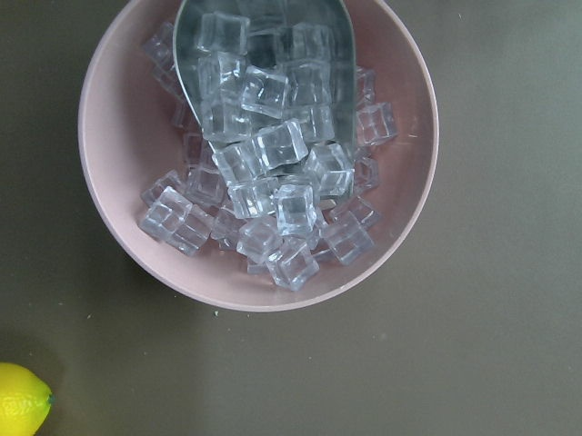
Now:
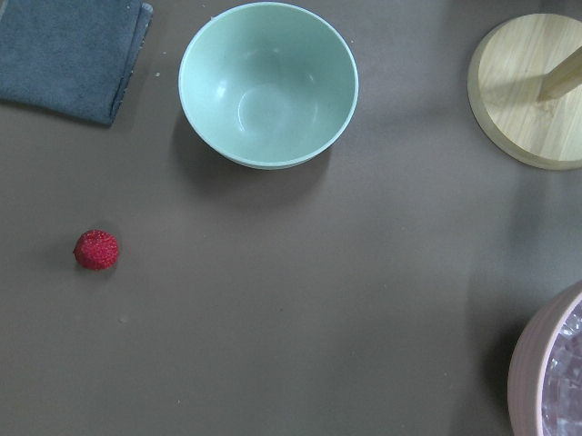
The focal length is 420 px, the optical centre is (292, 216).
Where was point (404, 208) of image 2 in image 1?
out of view
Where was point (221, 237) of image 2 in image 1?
out of view
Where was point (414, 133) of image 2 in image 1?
out of view
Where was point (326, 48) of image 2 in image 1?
out of view
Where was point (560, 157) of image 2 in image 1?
out of view
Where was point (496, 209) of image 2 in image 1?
out of view
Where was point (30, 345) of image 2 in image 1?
out of view
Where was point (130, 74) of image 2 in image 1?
out of view
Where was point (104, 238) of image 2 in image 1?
out of view
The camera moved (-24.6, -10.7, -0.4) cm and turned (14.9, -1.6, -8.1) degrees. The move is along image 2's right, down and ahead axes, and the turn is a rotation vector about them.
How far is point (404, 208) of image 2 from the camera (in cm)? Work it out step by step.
In image 1: out of view, so can't triangulate
Estimated depth ≈ 36.0 cm
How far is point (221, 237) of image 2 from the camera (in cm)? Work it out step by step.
In image 1: out of view, so can't triangulate
Estimated depth ≈ 34.8 cm
